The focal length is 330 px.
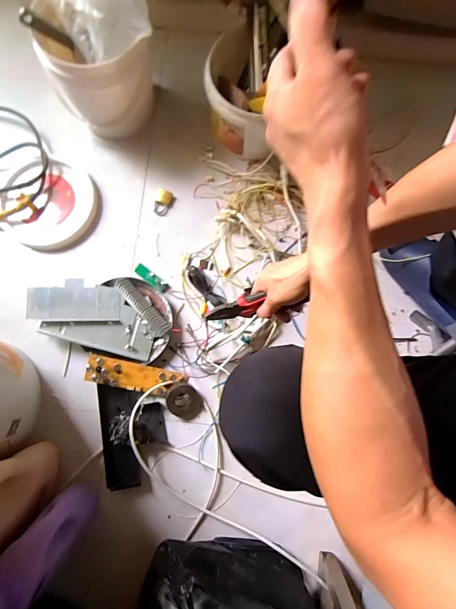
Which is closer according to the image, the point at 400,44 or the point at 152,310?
the point at 152,310

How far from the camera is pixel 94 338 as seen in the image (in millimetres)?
678

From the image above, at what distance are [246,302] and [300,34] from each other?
351 mm

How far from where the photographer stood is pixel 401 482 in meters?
0.210

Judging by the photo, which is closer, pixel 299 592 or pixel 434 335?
pixel 299 592

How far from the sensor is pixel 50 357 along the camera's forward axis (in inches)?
26.79

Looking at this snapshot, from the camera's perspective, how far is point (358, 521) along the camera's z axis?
0.210 metres

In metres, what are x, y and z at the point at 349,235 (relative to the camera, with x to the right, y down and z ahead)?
(0.081, -0.047, 0.238)

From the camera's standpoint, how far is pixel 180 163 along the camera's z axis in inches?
31.97

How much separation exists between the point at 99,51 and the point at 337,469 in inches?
30.60

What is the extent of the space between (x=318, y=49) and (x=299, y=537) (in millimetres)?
788

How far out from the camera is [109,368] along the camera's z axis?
64.8 cm

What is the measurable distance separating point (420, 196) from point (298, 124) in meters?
0.204

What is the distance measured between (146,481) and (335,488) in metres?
0.546

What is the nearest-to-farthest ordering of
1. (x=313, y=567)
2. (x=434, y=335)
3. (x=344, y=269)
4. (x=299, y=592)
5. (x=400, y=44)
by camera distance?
(x=344, y=269), (x=299, y=592), (x=313, y=567), (x=434, y=335), (x=400, y=44)

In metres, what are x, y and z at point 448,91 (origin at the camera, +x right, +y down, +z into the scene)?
(0.530, -0.517, 0.880)

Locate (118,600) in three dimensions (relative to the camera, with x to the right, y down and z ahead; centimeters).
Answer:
(-21.3, 56.6, 60.1)

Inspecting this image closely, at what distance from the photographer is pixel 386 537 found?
20.1 centimetres

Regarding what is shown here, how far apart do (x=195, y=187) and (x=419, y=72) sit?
0.616m

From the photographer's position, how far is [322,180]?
9.44 inches

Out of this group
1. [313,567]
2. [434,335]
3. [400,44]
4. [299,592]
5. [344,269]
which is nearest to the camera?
[344,269]

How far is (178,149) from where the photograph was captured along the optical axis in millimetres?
824
